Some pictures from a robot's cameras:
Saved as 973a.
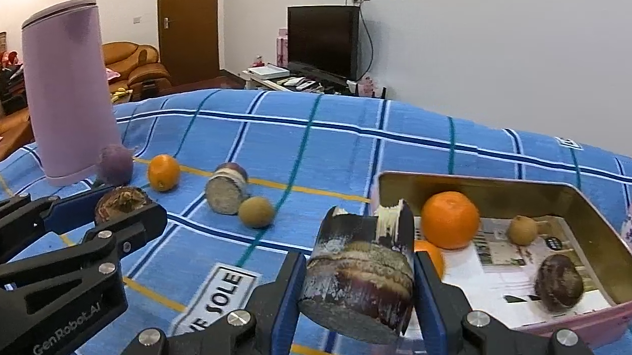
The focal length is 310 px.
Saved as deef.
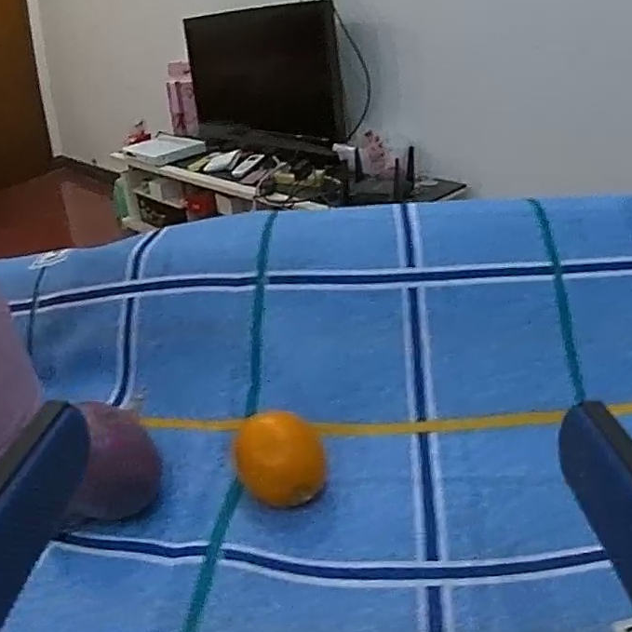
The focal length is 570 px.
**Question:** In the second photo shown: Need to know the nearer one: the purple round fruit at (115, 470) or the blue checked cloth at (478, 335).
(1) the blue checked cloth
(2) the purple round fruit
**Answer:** (2)

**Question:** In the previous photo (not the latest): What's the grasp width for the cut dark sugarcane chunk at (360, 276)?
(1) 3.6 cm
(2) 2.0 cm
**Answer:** (1)

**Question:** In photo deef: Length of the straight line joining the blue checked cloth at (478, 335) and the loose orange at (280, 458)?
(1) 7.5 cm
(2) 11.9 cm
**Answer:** (2)

